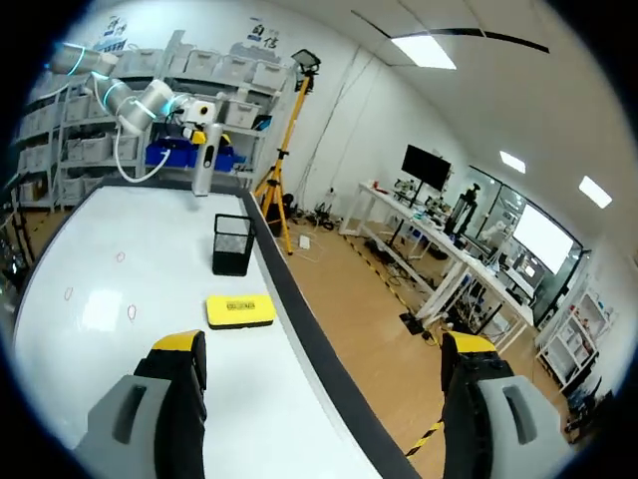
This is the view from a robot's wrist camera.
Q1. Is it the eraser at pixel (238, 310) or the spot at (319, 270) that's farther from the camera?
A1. The spot at (319, 270)

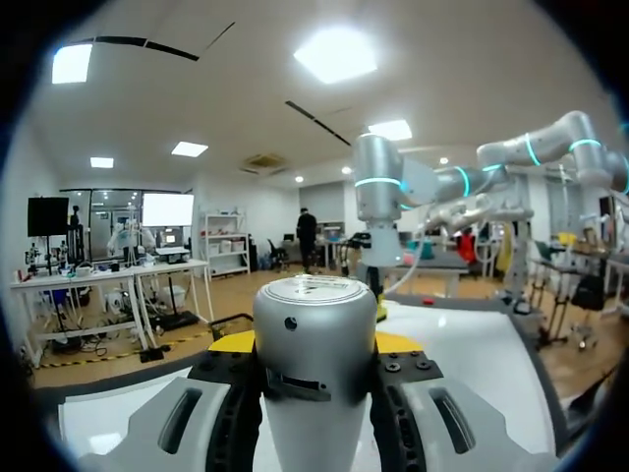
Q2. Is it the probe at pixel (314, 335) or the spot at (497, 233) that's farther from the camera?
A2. The spot at (497, 233)

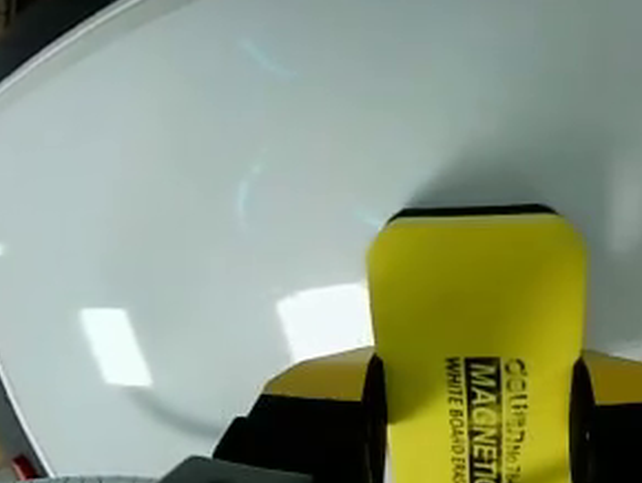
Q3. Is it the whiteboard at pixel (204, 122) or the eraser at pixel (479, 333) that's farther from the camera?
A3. The whiteboard

